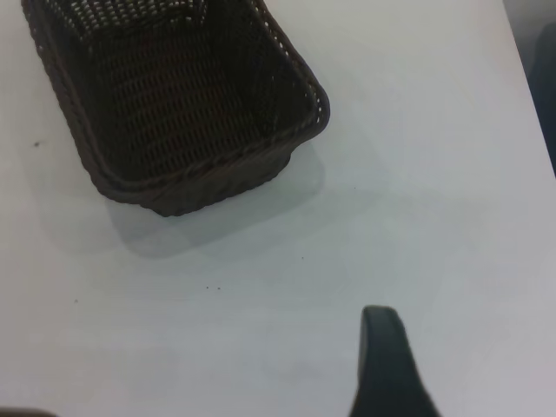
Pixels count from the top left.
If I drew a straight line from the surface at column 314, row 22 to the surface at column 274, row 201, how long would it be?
approximately 25.8 cm

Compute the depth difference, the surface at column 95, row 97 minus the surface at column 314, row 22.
approximately -12.3 cm

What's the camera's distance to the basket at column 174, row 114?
approximately 53.0 cm

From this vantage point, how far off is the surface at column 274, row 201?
approximately 50.1 cm

